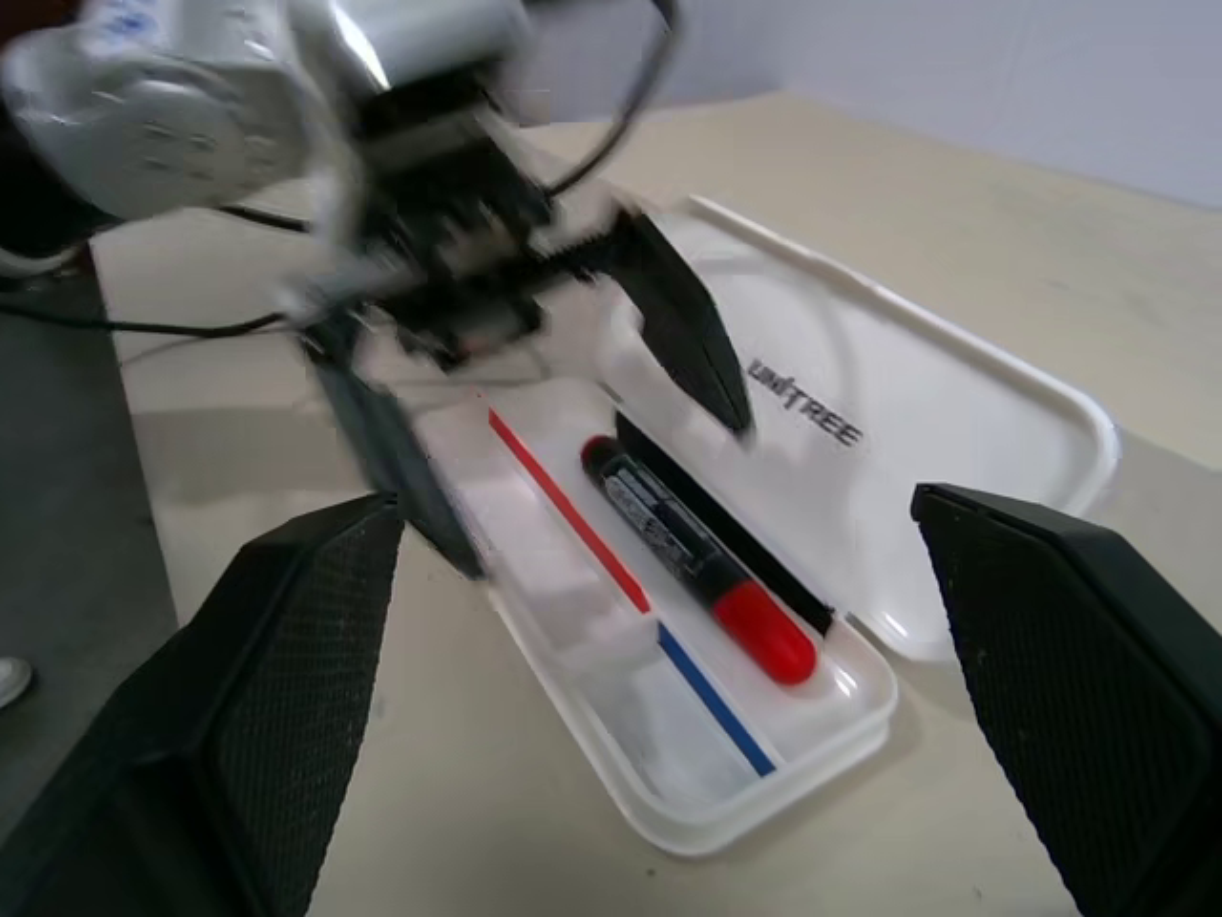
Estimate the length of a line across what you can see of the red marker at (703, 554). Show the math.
Real span ≈ 1.8 cm
Endpoints: (679, 577), (717, 542)
Span in the image = √((717 - 679)² + (577 - 542)²) = 52 px
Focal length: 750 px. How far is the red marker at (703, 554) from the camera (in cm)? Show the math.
Depth = focal length · real span / span in the image = 750 · 1.8 / 52 = 26.0 cm
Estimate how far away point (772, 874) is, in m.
0.189
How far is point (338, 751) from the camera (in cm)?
7.7
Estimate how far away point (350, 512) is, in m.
0.088
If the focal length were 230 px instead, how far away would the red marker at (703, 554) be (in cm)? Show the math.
Depth = focal length · real span / span in the image = 230 · 1.8 / 52 = 8.0 cm
